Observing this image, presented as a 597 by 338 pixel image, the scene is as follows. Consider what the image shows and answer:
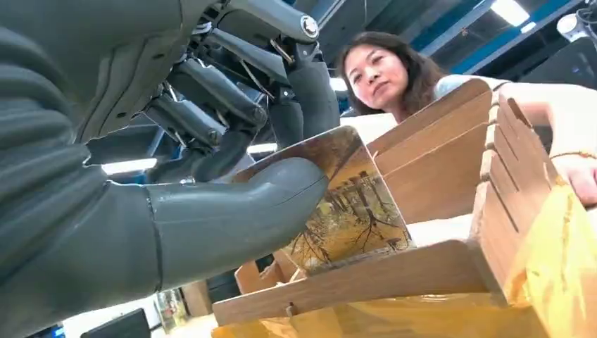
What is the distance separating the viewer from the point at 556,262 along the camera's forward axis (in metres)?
0.110

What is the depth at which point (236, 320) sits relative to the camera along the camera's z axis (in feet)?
0.581

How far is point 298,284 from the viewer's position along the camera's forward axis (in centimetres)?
13.6

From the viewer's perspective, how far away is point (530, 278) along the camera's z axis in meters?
0.089

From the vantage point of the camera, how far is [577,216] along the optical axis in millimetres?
163

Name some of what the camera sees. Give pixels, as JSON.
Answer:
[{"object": "card", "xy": [353, 215]}]
